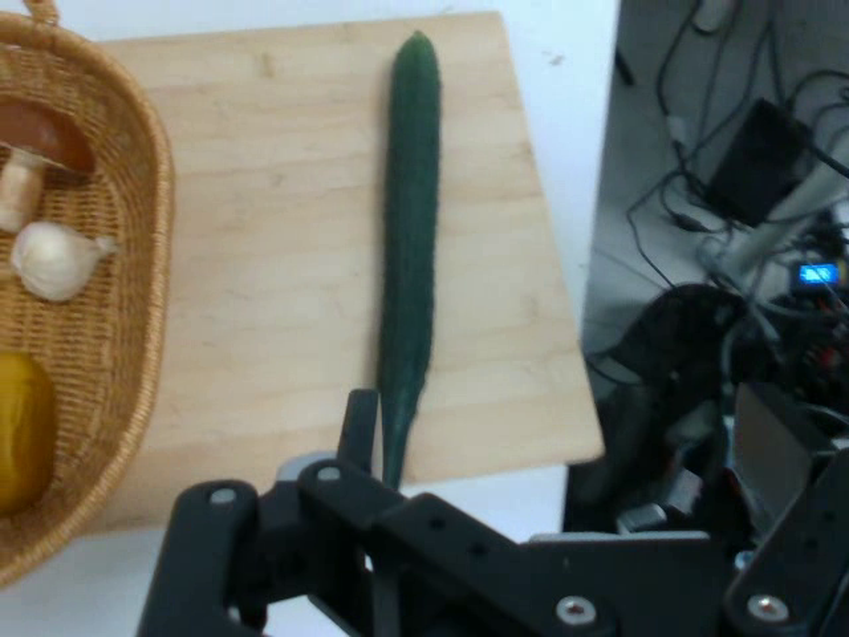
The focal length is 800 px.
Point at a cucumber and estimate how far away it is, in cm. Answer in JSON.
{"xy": [407, 240], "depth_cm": 53.0}
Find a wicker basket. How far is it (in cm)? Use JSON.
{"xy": [128, 333], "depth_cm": 51.8}
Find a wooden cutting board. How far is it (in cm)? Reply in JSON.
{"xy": [279, 264], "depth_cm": 55.4}
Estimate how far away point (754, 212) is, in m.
1.25
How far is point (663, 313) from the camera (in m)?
1.04
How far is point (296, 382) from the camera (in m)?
0.53
